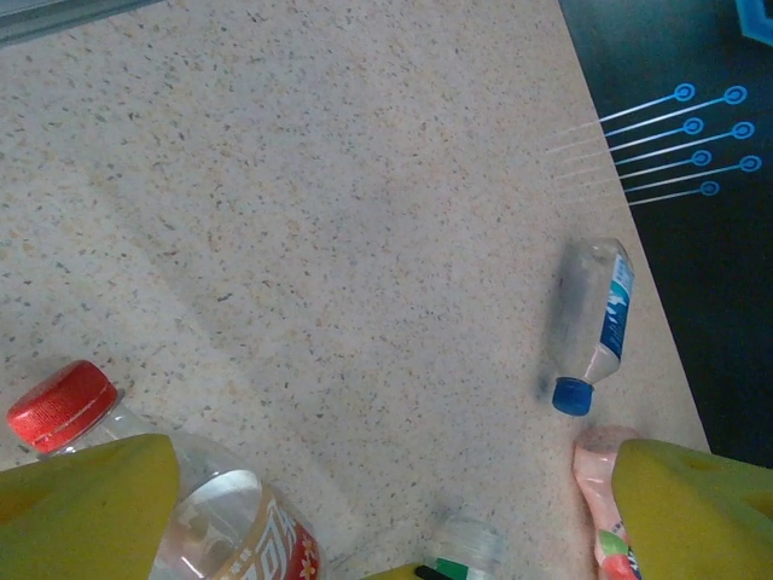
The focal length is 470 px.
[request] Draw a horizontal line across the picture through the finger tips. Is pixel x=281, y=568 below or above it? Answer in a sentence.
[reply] In the picture, pixel x=281, y=568 is below the finger tips.
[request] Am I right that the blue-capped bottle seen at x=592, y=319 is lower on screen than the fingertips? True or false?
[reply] False.
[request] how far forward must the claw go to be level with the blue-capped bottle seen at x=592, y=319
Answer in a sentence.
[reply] In the gripper's forward direction, the gap from the tips to the blue-capped bottle seen at x=592, y=319 measures 27.9 centimeters.
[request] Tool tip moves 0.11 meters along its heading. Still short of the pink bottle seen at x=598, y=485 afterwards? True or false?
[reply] True
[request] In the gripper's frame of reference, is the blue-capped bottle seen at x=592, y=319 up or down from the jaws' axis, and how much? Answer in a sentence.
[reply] For the arm to point straight at the blue-capped bottle seen at x=592, y=319, its up/down shift in the gripper's own frame is 13.1 centimeters down.
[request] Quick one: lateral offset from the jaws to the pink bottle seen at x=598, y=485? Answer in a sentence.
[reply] The lateral move that lines the hand up with the pink bottle seen at x=598, y=485 is 18.8 centimeters to the right.
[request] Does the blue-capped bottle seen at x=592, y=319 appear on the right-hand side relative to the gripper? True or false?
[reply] True
